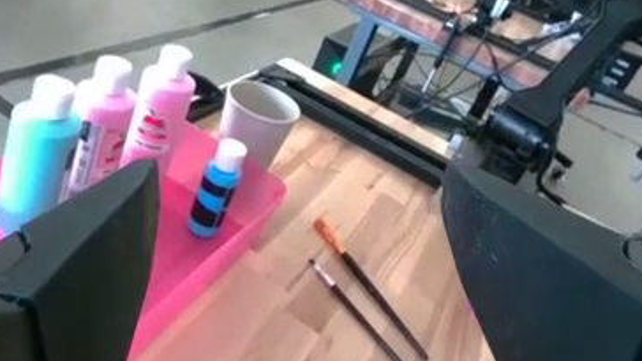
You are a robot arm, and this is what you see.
If you crop this photo from the top edge downward, is the tall pink bottle seen at (x=164, y=94) the last of the two to be cut away, compared with the small blue bottle seen at (x=223, y=169)? No.
If this photo were cropped to just its left half, would most of the tall pink bottle seen at (x=164, y=94) survive the crop? Yes.
Which image half, right or left, should the arm drop a lid in so it shares a side with the tall pink bottle seen at (x=164, y=94)? Left.
Which way should the gripper drift, left or right, to steer clear of the tall teal bottle seen at (x=43, y=134)? Right.
If the robot shifts sideways to the camera's left, does it go away from or toward the small blue bottle seen at (x=223, y=169)? Toward.
Does a push to the right in the image carry the small blue bottle seen at (x=223, y=169) toward or away from the tall teal bottle seen at (x=43, y=134)? Away from.
